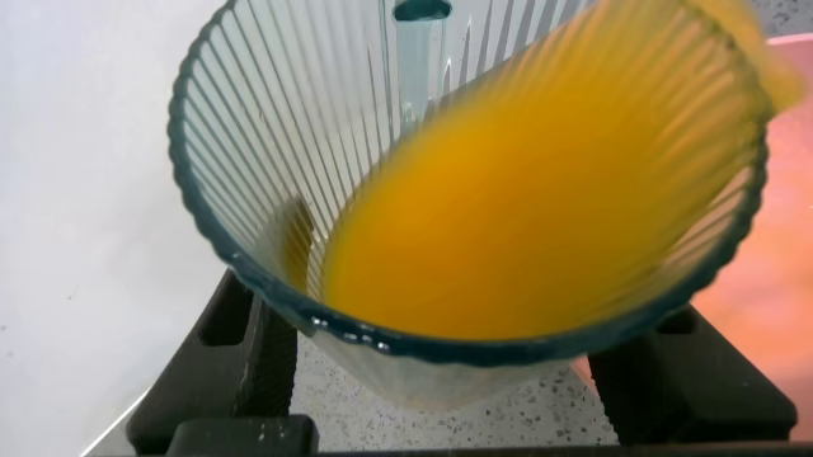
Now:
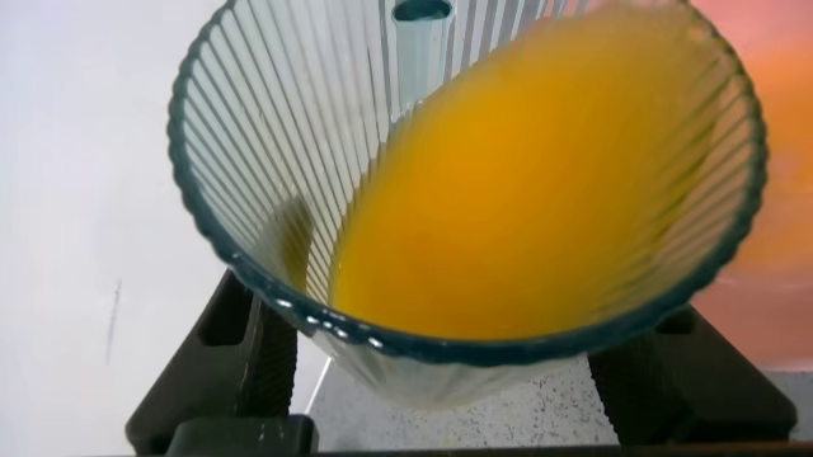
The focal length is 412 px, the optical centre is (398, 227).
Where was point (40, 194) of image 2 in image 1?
out of view
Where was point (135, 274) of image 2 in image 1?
out of view
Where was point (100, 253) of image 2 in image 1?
out of view
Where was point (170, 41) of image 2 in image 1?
out of view
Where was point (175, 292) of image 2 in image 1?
[40, 208]
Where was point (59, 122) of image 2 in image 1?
out of view
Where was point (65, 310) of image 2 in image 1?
out of view
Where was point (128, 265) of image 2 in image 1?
out of view
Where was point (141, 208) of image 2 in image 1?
[38, 89]
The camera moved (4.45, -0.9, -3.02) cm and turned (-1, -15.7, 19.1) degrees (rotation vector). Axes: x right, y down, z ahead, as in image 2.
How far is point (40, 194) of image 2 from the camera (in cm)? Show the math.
Same point in image 1: out of view, so can't triangulate
Depth ~ 27.9 cm
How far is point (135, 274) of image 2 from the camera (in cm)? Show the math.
Same point in image 1: out of view, so can't triangulate
Depth ~ 33.5 cm
